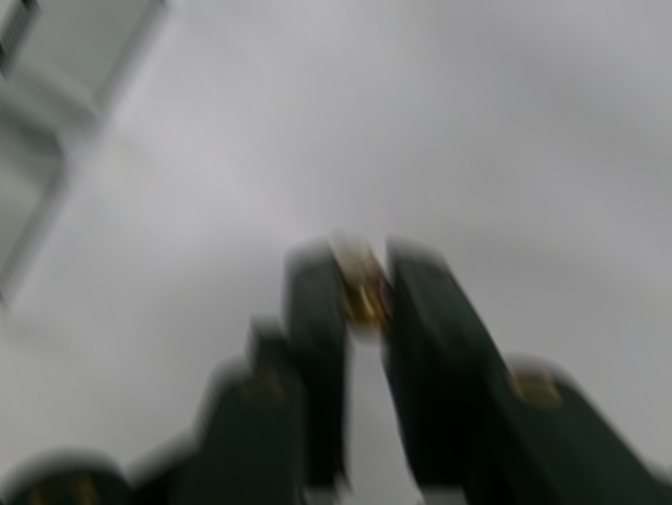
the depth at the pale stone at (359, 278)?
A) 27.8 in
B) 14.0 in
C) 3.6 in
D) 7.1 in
C) 3.6 in

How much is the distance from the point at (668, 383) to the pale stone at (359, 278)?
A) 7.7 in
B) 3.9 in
B) 3.9 in

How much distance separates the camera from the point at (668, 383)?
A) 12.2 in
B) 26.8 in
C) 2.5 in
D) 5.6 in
D) 5.6 in

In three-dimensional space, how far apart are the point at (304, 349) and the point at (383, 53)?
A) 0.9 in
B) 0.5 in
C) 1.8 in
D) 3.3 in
D) 3.3 in

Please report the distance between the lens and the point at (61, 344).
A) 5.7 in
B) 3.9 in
A) 5.7 in

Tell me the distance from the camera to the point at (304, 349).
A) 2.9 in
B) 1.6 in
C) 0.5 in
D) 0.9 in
A) 2.9 in

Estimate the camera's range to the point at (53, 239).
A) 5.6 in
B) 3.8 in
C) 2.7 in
A) 5.6 in

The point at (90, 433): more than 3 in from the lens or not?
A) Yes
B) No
A) Yes

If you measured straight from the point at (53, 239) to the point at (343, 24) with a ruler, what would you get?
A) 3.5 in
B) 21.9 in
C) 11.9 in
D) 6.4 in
A) 3.5 in

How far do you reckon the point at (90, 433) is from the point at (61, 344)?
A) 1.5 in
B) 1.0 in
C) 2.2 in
B) 1.0 in

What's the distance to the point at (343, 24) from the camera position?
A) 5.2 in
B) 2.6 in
A) 5.2 in

